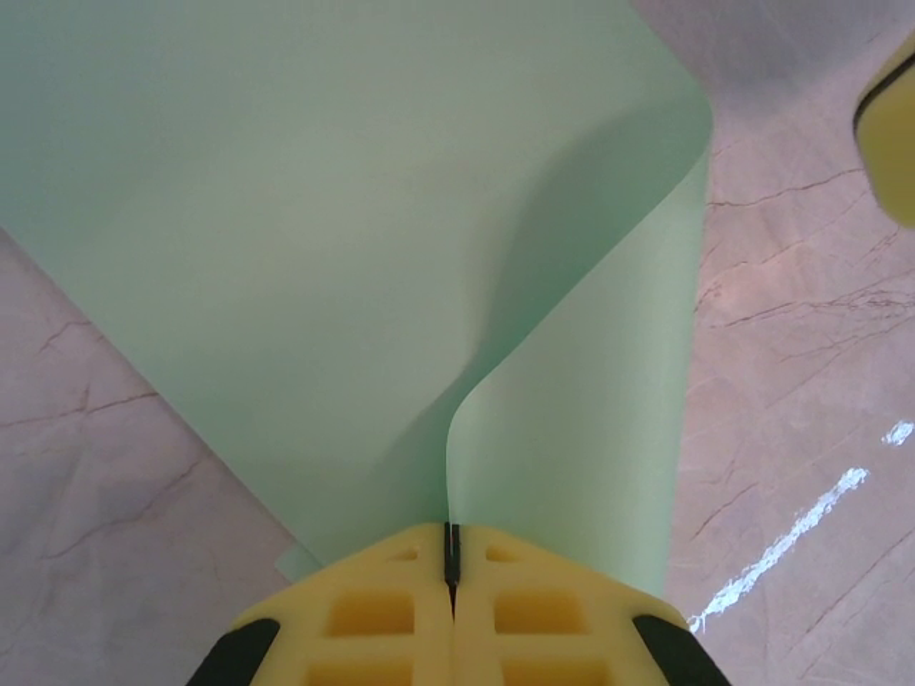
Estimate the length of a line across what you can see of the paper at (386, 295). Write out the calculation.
Real size ≈ 10.4 cm
Edge pixels: (69, 295), (692, 295)
Size in the image = 692 - 69 = 623 px
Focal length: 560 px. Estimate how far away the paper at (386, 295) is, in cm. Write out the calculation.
Distance from the camera = focal length * real size / size in the image = 560 * 10.4 / 623 = 9.3 cm
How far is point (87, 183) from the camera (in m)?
0.08
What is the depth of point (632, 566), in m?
0.10
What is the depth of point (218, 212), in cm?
8.4
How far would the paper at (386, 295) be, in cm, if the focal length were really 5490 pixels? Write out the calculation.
Distance from the camera = focal length * real size / size in the image = 5490 * 10.4 / 623 = 91.6 cm
